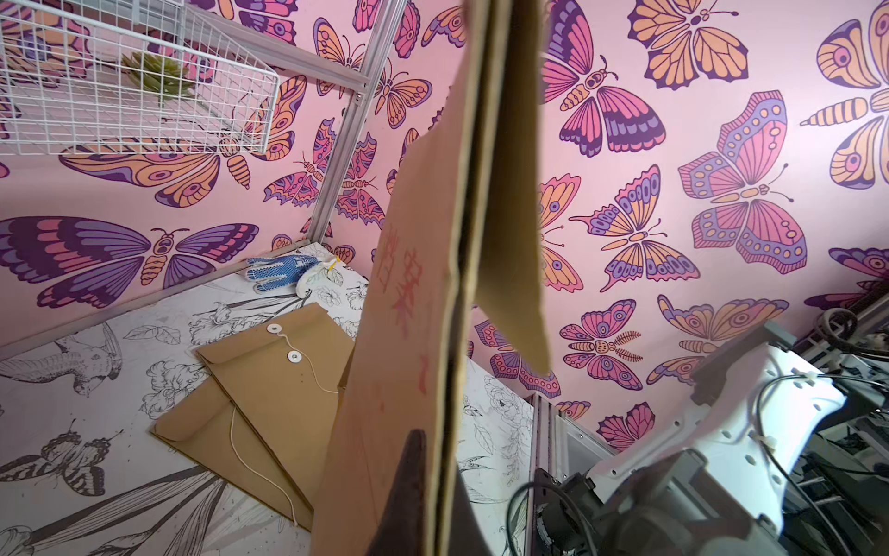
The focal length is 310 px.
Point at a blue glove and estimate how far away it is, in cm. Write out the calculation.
Pixel: (273, 273)
Edge pixels: (246, 276), (307, 270)
Span in pixels = √((307 − 246)² + (276 − 270)²) = 61 px
Real span ≈ 12.7 cm
Distance = focal length × real span / span in pixels = 310 × 12.7 / 61 = 64.5 cm
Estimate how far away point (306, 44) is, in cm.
54.9
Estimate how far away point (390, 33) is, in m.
0.673
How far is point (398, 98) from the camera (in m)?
0.715
